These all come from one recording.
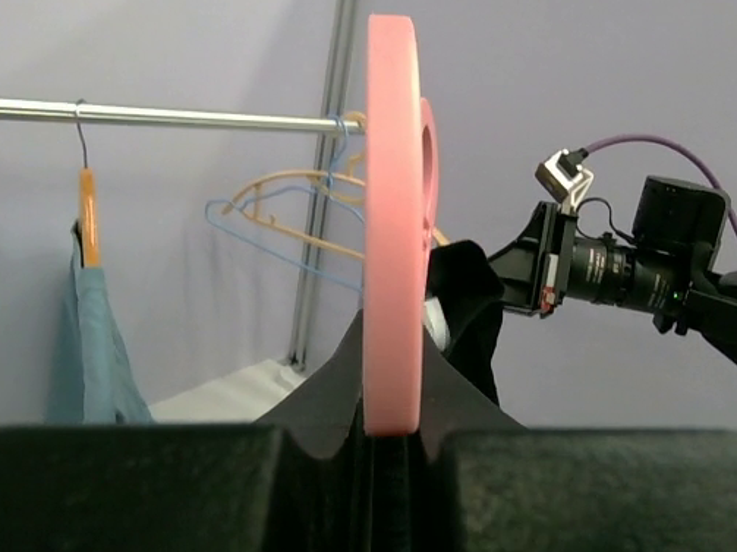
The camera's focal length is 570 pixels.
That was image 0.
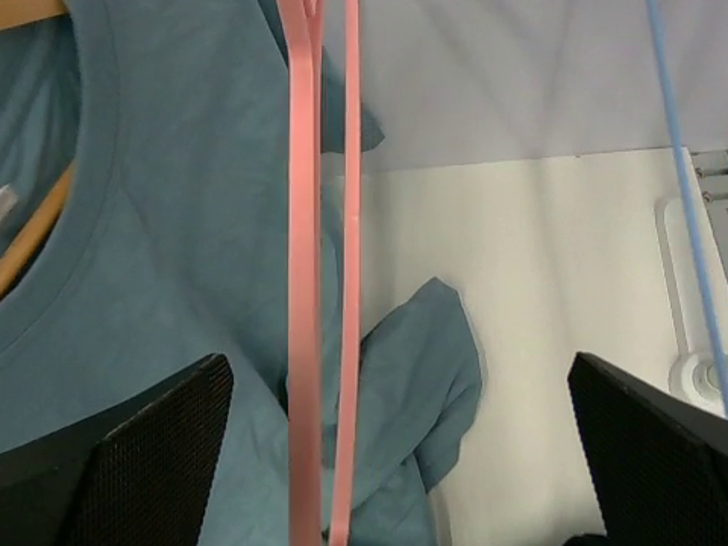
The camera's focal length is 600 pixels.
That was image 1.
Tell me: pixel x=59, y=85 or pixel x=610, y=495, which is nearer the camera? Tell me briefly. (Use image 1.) Closer: pixel x=610, y=495
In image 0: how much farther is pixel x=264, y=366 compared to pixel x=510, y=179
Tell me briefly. Roughly 25.8 centimeters.
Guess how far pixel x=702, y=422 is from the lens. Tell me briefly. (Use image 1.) About 9.2 centimeters.
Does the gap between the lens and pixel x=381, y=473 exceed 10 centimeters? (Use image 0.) no
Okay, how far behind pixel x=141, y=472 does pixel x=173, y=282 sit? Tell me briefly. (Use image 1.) About 25.3 centimeters.
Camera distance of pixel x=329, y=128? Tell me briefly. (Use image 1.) Its depth is about 52.2 centimeters.
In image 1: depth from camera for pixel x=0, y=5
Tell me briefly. Pixel x=0, y=5 sits about 23.5 centimeters away.
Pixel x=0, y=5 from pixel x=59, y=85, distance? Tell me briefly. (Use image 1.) 4.7 centimeters or so.
